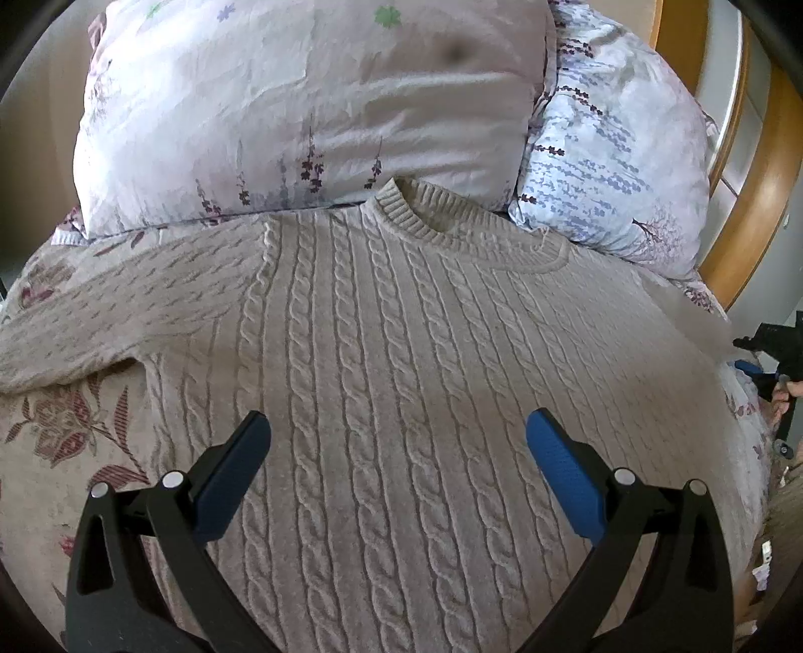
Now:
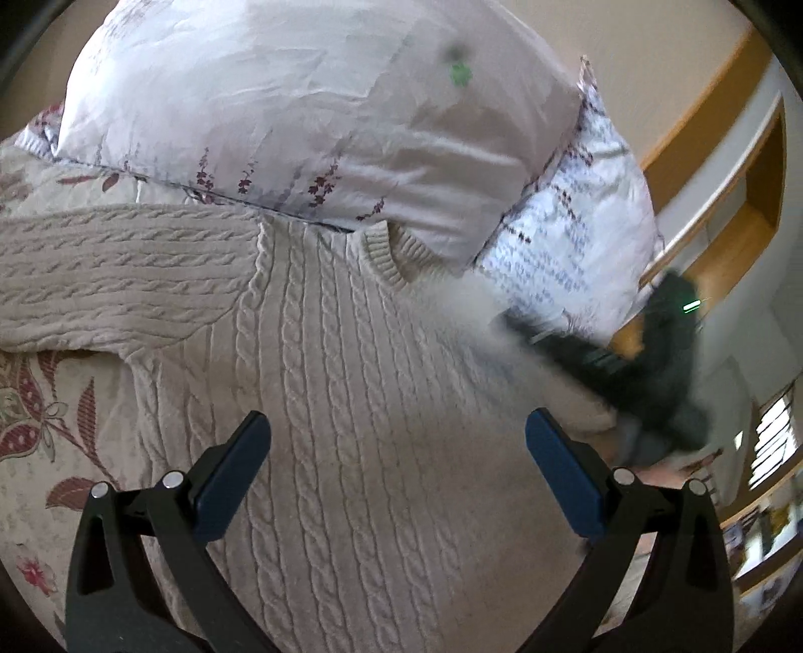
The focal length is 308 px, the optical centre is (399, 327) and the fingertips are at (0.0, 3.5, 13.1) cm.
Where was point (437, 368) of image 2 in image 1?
[483, 309]
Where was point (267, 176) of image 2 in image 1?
[258, 180]
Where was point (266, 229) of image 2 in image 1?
[272, 226]
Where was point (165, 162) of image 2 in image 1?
[172, 205]
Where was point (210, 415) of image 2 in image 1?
[205, 391]
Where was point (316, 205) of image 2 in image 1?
[317, 188]
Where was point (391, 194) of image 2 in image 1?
[382, 151]
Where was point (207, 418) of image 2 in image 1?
[202, 395]
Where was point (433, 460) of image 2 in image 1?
[477, 415]
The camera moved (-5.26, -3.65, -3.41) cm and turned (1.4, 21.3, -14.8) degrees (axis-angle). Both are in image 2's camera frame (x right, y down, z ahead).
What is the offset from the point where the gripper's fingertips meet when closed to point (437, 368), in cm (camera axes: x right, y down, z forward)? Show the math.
In image 1: (483, 309)
Lens distortion: small
Corrected for the turn = (483, 309) rotated by (-1.4, -21.3, 14.8) degrees = (368, 324)
Disparity in x = 368 - 437 = -69 px
Pixels from centre = 368 - 399 = -31 px
Depth = (focal length * move right - pixels from centre * move ahead) / disparity = (308 * (-5.26) - (-31) * (-3.41)) / (-69) = (-1620.08 - 105.71) / (-69) = -1725.79 / (-69) = 25.0 cm
Right of the camera = (x - centre x) * depth / focal length = (437 - 399) * 25.0 / 308 = 3.1 cm
Down from the camera = (y - centre y) * depth / focal length = (368 - 327) * 25.0 / 308 = 3.3 cm
From the fingertips = (right, down, depth) - fingertips = (3.1, 3.3, 25.0) - (0.0, 3.5, 13.1) = (3.1, -0.2, 11.9) cm
Is that point where the fingertips would close? no
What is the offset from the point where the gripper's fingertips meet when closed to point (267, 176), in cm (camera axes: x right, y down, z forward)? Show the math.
In image 1: (258, 180)
Lens distortion: large, but it has little effect on this depth
Corrected for the turn = (258, 180) rotated by (-1.4, -21.3, 14.8) degrees = (147, 96)
Disparity in x = 147 - 267 = -120 px
Pixels from centre = 147 - 399 = -252 px
Depth = (focal length * move right - pixels from centre * move ahead) / disparity = (308 * (-5.26) - (-252) * (-3.41)) / (-120) = (-1620.08 - 859.32) / (-120) = -2479.4 / (-120) = 20.7 cm
Right of the camera: about -10.5 cm
Down from the camera: about -12.0 cm
From the fingertips = (right, down, depth) - fingertips = (-10.5, -12.0, 20.7) - (0.0, 3.5, 13.1) = (-10.5, -15.5, 7.6) cm
Is that point where the fingertips would close? no
